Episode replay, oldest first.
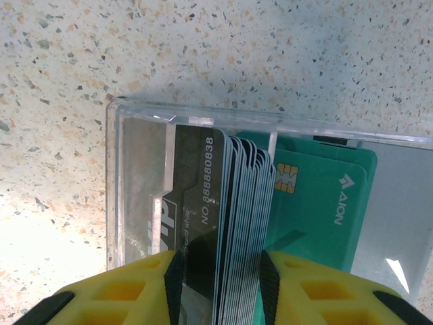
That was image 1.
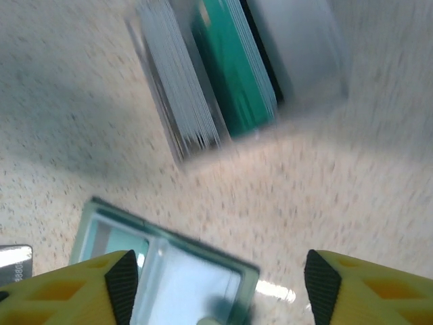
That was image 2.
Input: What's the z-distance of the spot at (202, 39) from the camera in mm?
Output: around 143mm
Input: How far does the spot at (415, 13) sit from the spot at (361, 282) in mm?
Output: around 184mm
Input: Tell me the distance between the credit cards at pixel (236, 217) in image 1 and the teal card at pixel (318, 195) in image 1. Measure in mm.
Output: around 32mm
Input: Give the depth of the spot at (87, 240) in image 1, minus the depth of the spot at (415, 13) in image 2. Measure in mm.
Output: -42mm
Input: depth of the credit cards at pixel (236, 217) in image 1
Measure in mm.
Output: around 82mm
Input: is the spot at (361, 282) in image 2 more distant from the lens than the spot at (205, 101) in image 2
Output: no
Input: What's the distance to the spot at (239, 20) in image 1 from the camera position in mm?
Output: around 124mm
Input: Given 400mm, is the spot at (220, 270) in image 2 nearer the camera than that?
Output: yes
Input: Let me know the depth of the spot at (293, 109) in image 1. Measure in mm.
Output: around 147mm
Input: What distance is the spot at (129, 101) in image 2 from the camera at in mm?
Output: around 219mm
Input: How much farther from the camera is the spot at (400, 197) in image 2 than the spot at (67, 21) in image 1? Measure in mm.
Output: 74mm
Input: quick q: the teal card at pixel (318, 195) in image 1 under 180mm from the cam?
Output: yes
